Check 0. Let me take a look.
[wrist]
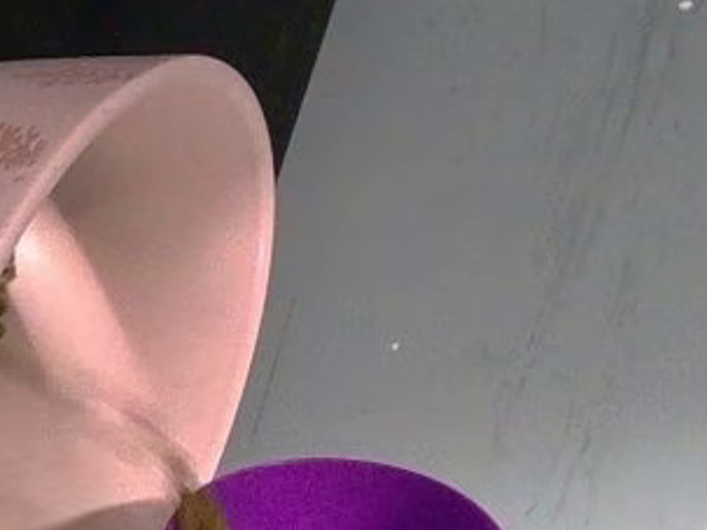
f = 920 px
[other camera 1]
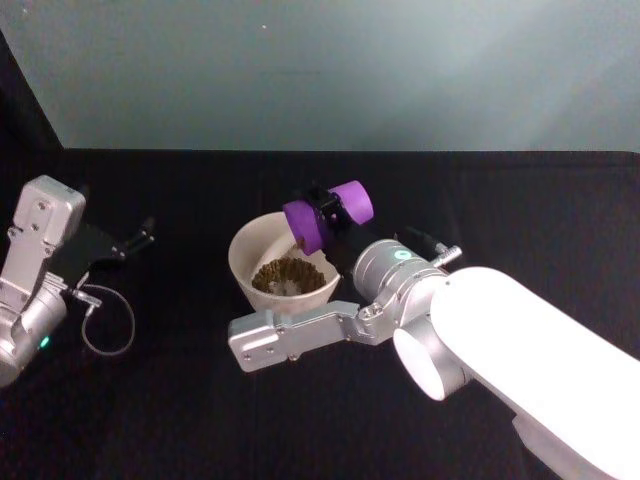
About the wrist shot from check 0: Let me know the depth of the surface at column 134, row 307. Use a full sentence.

Looking through the camera, the surface at column 134, row 307 is about 9.0 in away.

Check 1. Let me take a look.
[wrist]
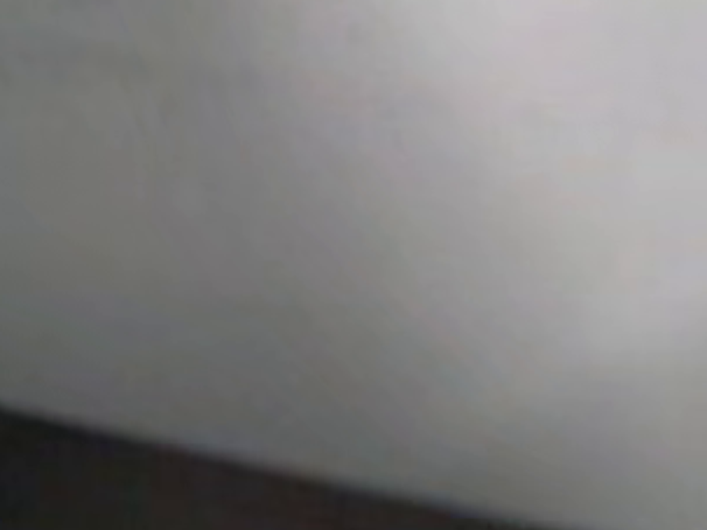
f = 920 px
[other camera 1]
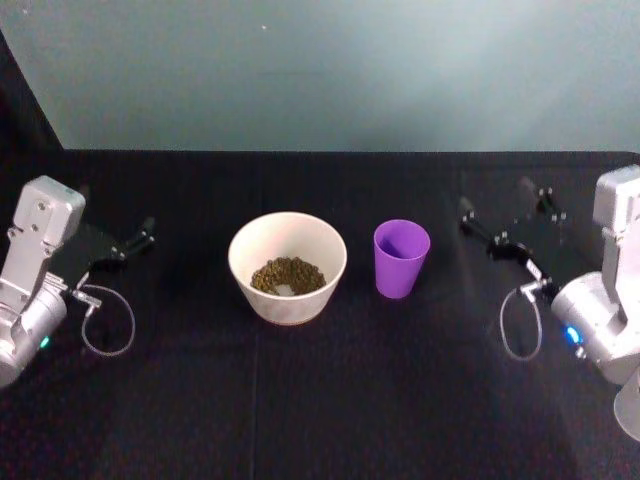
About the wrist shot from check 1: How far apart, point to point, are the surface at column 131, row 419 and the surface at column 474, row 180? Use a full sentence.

The direct distance between the surface at column 131, row 419 and the surface at column 474, row 180 works out to 15.2 in.

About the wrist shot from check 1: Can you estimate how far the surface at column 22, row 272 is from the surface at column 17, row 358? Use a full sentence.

The surface at column 17, row 358 and the surface at column 22, row 272 are 3.6 in apart.

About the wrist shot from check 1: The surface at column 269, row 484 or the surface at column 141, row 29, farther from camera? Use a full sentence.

Between the surface at column 269, row 484 and the surface at column 141, row 29, the object deeper in the scene is the surface at column 141, row 29.

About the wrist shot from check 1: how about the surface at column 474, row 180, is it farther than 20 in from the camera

yes

